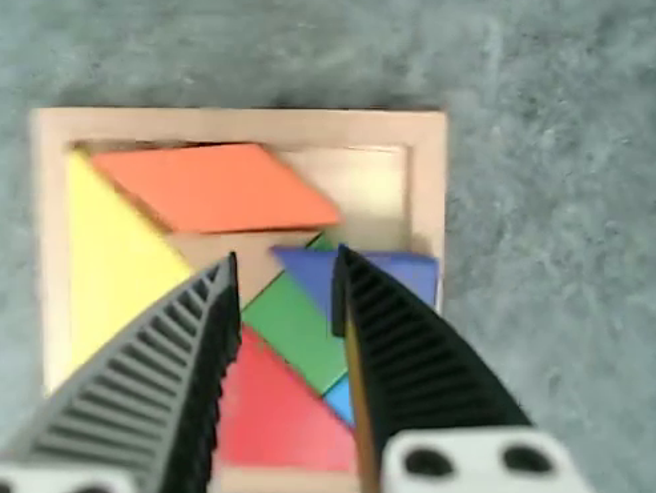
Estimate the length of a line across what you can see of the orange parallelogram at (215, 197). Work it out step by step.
Physical size ≈ 2.6 cm
Edge pixels: (214, 146), (216, 232)
Apparent size = √((216 − 214)² + (232 − 146)²) = 86 px
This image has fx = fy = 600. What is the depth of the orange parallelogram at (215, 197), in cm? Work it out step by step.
Distance = focal length × physical size / apparent size = 600 × 2.6 / 86 = 18.1 cm
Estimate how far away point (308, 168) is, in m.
0.18
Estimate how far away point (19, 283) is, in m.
0.20
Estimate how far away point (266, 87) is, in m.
0.19
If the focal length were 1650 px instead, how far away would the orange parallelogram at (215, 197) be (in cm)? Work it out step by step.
Distance = focal length × physical size / apparent size = 1650 × 2.6 / 86 = 49.9 cm
